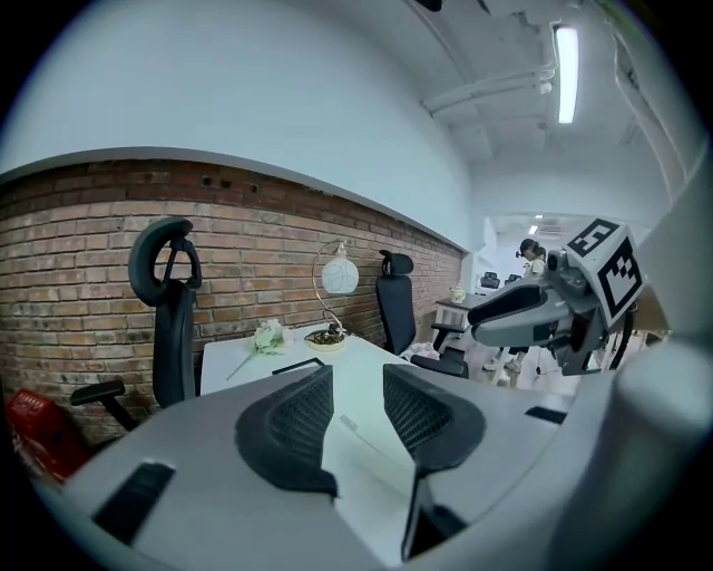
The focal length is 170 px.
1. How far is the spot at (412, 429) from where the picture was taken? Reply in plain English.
The camera sees the spot at (412, 429) at a depth of 7.4 cm.
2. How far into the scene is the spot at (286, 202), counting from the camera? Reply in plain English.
The distance from the camera to the spot at (286, 202) is 67.3 cm.
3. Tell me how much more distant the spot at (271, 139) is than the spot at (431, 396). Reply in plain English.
Seen from the camera, the spot at (271, 139) lies further off than the spot at (431, 396) by about 39.5 cm.
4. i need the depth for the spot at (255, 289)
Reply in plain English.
In camera coordinates, the spot at (255, 289) has a depth of 63.8 cm.
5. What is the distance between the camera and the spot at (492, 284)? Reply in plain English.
The estimated depth of the spot at (492, 284) from the camera is 343.9 cm.
